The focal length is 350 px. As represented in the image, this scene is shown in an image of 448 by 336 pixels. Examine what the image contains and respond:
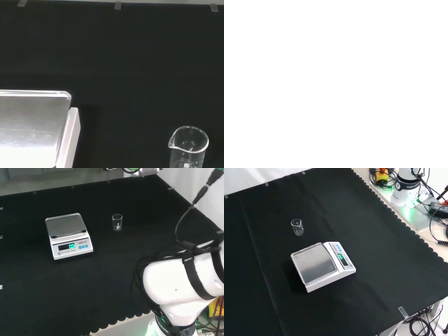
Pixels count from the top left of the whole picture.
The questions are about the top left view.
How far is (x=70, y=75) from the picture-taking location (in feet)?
2.447

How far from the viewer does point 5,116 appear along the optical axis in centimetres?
55.4

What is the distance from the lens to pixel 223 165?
1.821 feet

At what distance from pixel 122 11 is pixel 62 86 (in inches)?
13.05

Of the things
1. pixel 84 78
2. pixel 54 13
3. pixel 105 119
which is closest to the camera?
pixel 105 119

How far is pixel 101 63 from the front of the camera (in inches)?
30.46

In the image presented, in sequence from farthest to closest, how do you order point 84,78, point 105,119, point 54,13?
point 54,13, point 84,78, point 105,119

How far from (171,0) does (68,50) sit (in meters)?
0.613

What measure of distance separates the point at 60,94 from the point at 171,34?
1.256 ft

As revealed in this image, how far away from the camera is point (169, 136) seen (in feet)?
1.993

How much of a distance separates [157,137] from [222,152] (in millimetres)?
113

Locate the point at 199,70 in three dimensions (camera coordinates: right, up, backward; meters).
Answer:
(0.190, 0.030, -0.746)

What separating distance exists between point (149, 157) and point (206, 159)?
0.307 ft

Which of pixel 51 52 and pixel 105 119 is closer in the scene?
pixel 105 119

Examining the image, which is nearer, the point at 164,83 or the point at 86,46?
the point at 164,83

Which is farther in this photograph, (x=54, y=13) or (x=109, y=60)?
(x=54, y=13)

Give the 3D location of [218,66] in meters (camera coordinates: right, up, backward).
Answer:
(0.232, 0.038, -0.753)

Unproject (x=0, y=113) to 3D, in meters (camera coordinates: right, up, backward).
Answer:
(-0.170, -0.046, -0.559)

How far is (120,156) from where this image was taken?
0.577 meters

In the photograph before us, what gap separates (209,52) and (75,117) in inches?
14.85

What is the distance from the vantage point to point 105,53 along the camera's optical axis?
0.803 m

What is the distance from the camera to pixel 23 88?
2.358ft

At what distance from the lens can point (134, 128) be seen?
0.624 metres
